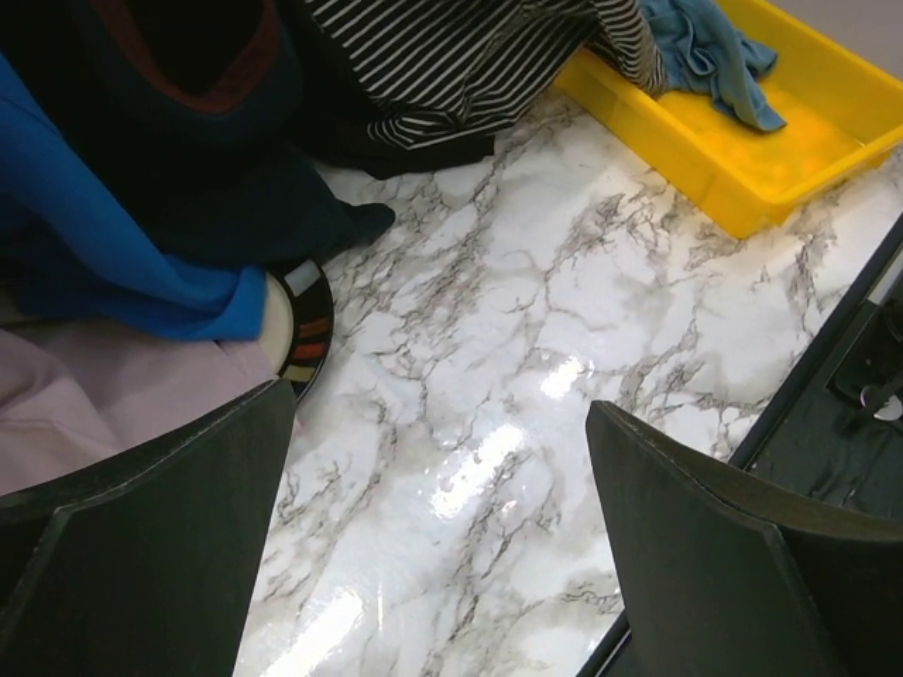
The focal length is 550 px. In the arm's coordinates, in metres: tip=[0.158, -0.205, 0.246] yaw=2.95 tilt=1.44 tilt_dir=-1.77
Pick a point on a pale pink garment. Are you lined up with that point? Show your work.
Pale pink garment: at (117, 370)
Where the gripper would land, going straight down: (432, 576)
Error right in the image ≈ -0.228 m
Error up in the image ≈ 0.134 m
Image right, in the arm's axes = (cos(yaw), sin(yaw)) = (cos(2.95), sin(2.95)) = (-0.982, 0.190)
Image up, in the arm's axes = (-sin(yaw), cos(yaw)) = (-0.190, -0.982)
Move = error right * image right + error up * image up = -0.228 * (-0.982, 0.190) + 0.134 * (-0.190, -0.982) = (0.198, -0.175) m
Goal = tip + move = (0.158, -0.205) + (0.198, -0.175) = (0.356, -0.380) m
Distance to move = sqrt(0.198^2 + (-0.175)^2) = 0.264 m
Lined up (within 0.02 m)? 0.264 >= 0.02, so no
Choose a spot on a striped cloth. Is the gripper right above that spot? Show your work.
Striped cloth: at (453, 69)
Where the gripper would land, going straight down: (432, 576)
Error right in the image ≈ 0.012 m
Error up in the image ≈ 0.386 m
Image right, in the arm's axes = (cos(yaw), sin(yaw)) = (cos(2.95), sin(2.95)) = (-0.982, 0.190)
Image up, in the arm's axes = (-sin(yaw), cos(yaw)) = (-0.190, -0.982)
Move = error right * image right + error up * image up = 0.012 * (-0.982, 0.190) + 0.386 * (-0.190, -0.982) = (-0.085, -0.377) m
Goal = tip + move = (0.158, -0.205) + (-0.085, -0.377) = (0.073, -0.582) m
Distance to move = sqrt((-0.085)^2 + (-0.377)^2) = 0.386 m
Lined up (within 0.02 m)? 0.386 >= 0.02, so no
